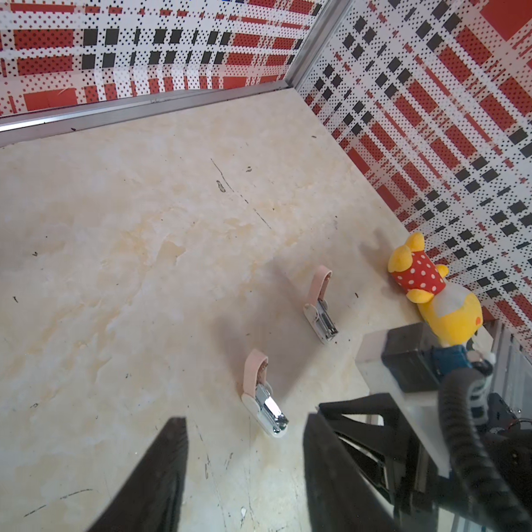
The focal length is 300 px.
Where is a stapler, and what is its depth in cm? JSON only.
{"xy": [257, 400], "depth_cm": 33.6}
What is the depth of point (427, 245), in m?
0.739
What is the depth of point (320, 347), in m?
0.435
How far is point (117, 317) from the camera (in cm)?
32.7
